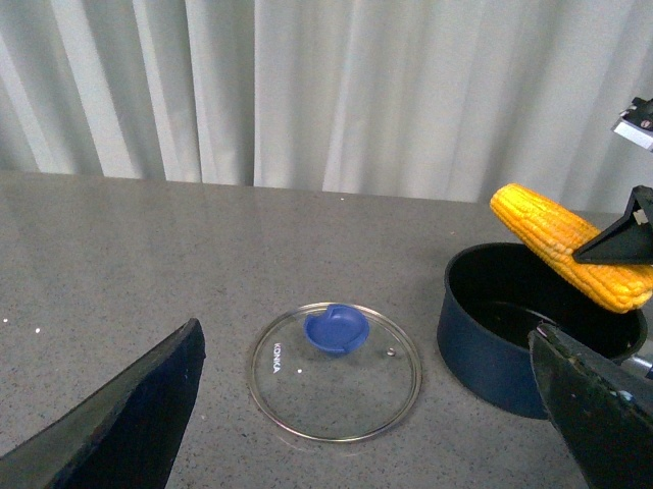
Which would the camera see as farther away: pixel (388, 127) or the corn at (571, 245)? The more distant is pixel (388, 127).
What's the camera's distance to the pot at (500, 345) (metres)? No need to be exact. Somewhere near 0.32 metres.
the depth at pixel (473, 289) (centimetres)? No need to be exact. The depth is 46 centimetres.
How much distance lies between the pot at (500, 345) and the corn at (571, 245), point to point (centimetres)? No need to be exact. About 11 centimetres.
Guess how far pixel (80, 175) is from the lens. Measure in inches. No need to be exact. Its depth is about 32 inches.
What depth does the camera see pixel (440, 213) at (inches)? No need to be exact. Estimated at 27 inches.
